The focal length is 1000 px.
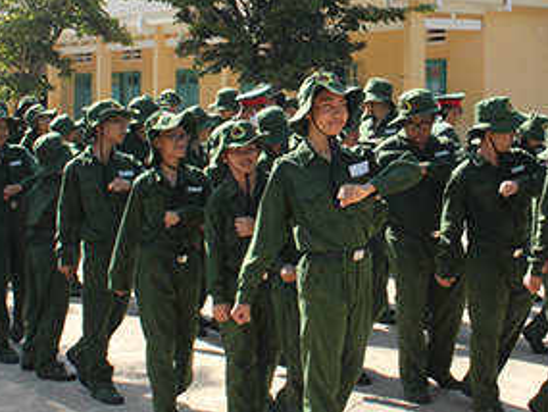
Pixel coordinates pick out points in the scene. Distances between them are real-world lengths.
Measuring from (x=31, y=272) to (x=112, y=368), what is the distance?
1.03 meters

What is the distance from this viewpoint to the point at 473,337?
6.66 metres

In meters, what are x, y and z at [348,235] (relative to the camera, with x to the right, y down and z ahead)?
(0.37, 0.15, 5.00)

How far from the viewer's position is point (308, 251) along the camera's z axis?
505 centimetres

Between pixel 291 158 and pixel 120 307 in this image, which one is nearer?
pixel 291 158

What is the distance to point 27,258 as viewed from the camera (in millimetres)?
7451

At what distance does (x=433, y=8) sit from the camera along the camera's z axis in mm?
21167

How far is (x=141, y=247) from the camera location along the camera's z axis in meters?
6.37

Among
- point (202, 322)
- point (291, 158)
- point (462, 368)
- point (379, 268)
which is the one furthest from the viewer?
point (202, 322)

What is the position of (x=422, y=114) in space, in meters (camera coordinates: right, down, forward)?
(1.06, -0.65, 7.20)

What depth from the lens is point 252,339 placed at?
5876mm

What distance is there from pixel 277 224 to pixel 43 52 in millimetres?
23237

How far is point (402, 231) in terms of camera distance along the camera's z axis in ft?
23.6

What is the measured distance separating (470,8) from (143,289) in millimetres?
18872

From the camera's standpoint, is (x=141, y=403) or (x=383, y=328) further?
(x=383, y=328)

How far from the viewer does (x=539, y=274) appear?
5988mm

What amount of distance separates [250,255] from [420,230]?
2.22m

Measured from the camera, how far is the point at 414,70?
22.6 meters

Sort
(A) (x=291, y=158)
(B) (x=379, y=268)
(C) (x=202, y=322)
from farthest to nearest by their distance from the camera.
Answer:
(C) (x=202, y=322) → (B) (x=379, y=268) → (A) (x=291, y=158)

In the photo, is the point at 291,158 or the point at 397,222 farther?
the point at 397,222

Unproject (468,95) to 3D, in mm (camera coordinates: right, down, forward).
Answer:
(4766, -2713, 24710)

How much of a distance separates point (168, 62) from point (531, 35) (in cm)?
1060

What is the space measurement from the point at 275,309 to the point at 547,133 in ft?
11.3
